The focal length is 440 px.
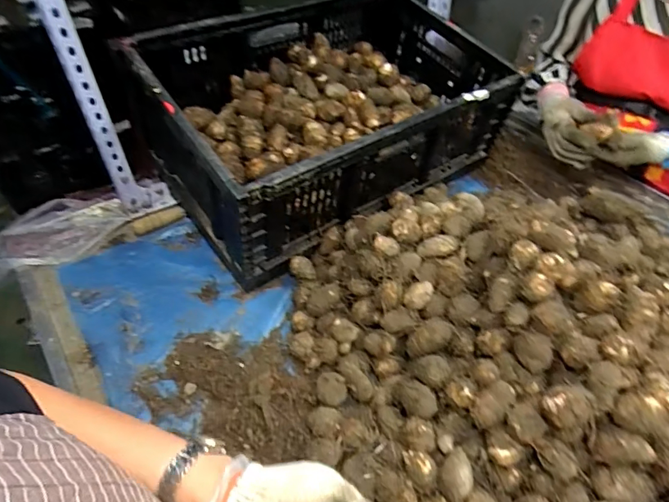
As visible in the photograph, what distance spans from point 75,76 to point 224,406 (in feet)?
1.729

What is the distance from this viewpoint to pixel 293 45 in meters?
0.921

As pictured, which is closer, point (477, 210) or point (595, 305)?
point (595, 305)

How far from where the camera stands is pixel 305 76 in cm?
88.0

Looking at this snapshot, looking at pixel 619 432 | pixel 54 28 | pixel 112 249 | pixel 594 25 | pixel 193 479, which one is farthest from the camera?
pixel 594 25

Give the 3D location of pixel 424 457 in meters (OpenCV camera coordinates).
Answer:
(0.102, 0.232, 0.495)

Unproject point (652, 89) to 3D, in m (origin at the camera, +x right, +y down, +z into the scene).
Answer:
(0.598, -0.304, 0.806)

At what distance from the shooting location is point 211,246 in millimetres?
779

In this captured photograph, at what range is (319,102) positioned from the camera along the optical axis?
871mm

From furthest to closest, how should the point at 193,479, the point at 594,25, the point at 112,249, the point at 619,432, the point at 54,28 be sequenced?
the point at 594,25, the point at 112,249, the point at 54,28, the point at 619,432, the point at 193,479

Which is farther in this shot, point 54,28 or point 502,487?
point 54,28

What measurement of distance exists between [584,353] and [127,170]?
2.500ft

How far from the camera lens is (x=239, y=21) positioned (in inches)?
33.48

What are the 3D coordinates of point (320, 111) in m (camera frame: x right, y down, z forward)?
(-0.027, -0.273, 0.871)

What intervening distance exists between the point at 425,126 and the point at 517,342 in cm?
36.3

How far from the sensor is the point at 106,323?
675mm

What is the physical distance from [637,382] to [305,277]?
456 mm

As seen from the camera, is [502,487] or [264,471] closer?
[264,471]

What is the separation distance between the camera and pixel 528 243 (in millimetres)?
548

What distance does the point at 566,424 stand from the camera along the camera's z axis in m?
0.437

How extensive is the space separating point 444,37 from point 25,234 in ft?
2.927

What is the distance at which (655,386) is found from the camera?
1.479 ft

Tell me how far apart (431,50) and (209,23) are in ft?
1.539
